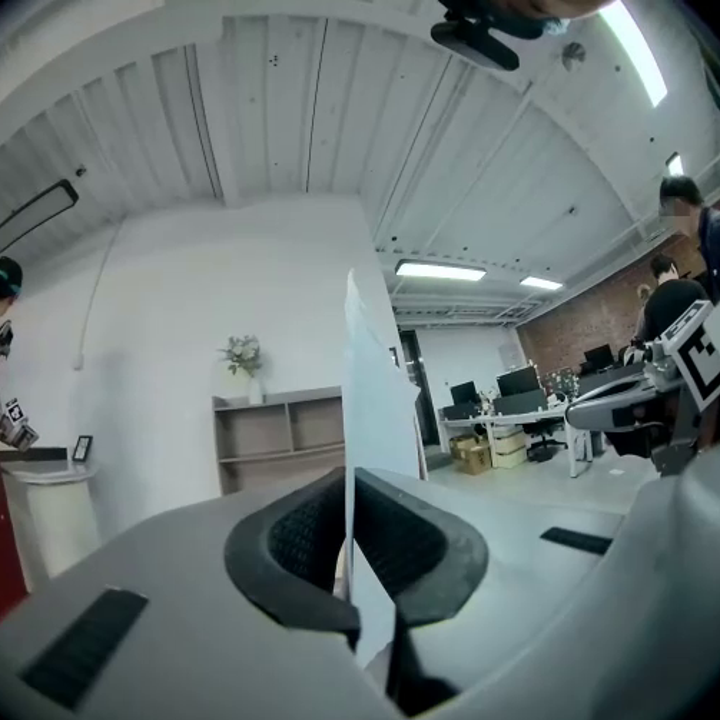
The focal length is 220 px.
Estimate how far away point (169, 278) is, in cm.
105.5
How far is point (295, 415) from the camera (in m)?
1.01
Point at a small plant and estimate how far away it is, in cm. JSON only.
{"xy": [242, 352], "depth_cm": 87.8}
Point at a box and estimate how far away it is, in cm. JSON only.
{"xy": [475, 458], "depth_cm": 298.6}
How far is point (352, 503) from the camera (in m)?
0.09
